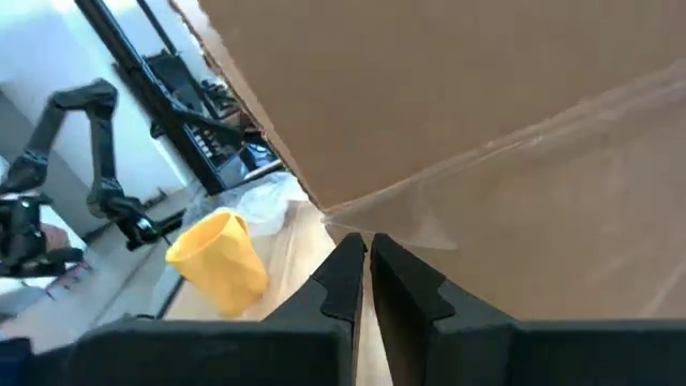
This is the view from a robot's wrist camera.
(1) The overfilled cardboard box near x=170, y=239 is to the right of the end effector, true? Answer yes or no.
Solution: I can't see the overfilled cardboard box here.
(2) Along the tool's up/down axis, how far is the cardboard box near x=450, y=97 from the gripper's pointing line? Answer in a sentence.
Solution: Move 4.5 cm up.
